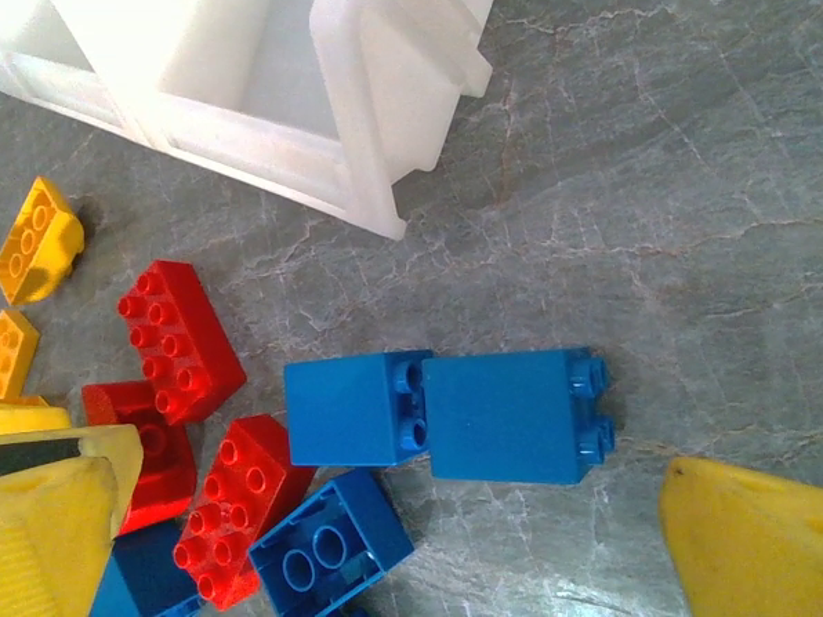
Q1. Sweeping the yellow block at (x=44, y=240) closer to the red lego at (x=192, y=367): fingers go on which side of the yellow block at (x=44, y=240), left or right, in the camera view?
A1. Left.

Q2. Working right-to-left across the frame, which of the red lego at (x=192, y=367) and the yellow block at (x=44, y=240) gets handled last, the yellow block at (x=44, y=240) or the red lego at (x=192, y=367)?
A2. The yellow block.

